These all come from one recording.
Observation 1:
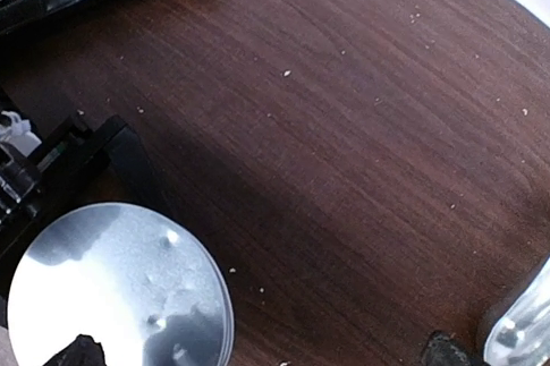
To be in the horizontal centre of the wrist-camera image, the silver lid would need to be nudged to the right.
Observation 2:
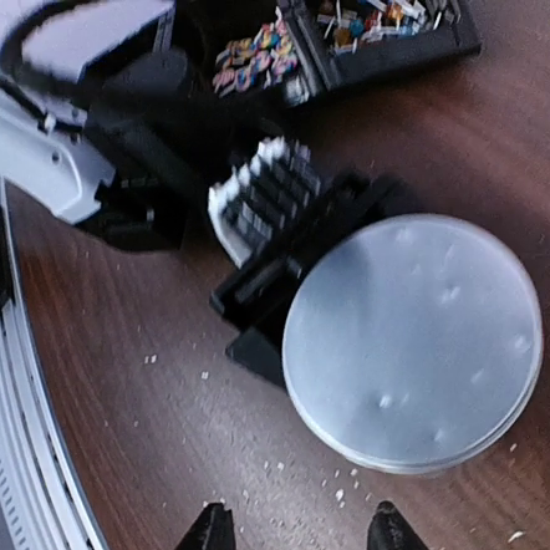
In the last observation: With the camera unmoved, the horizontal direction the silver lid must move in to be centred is left.
